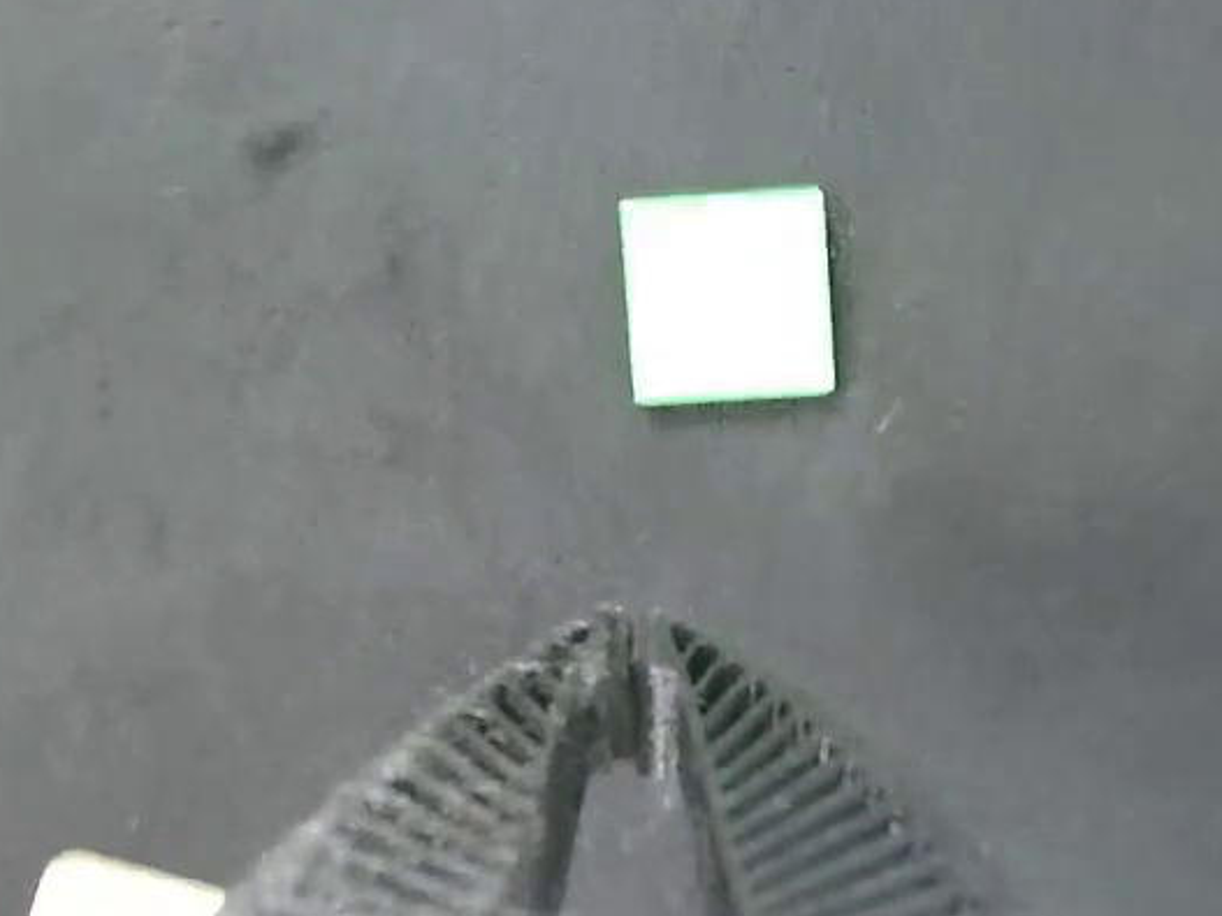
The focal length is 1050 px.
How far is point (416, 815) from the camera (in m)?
0.092
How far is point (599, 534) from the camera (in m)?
0.202
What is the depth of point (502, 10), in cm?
19.9
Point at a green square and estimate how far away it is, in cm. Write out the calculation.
Pixel: (729, 295)
Opposite edges: (721, 192), (737, 403)
Apparent size = √((737 − 721)² + (403 − 192)²) = 212 px
Real size ≈ 3.9 cm
Distance from the camera = focal length × real size ÷ apparent size = 1050 × 3.9 ÷ 212 = 19.3 cm
